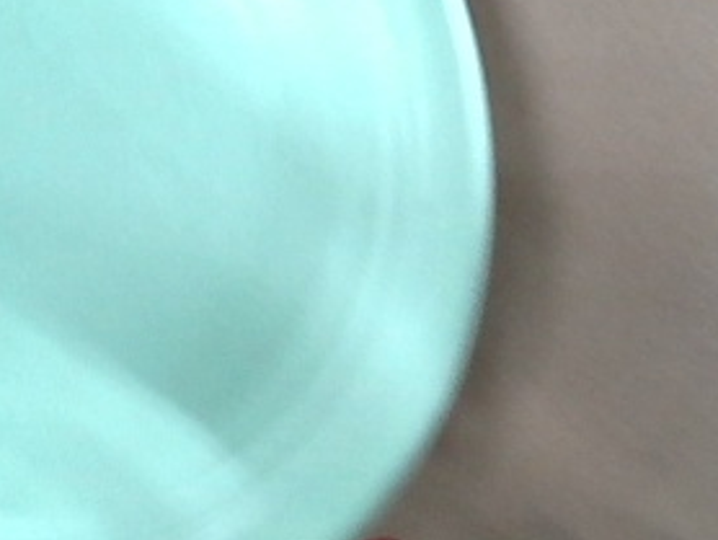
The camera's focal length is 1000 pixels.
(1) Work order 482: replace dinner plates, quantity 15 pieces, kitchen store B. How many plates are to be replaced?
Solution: 15 pieces
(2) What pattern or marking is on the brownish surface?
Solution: None, it looks plain
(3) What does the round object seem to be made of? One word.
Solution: Plastic
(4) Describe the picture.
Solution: A blurry close-up shows part of a round, mint-green dish, likely a plate, on a plain brownish-grey surface, with a bit of red at the bottom edge.
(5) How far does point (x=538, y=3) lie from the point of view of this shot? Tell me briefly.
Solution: About 172 millimetres.
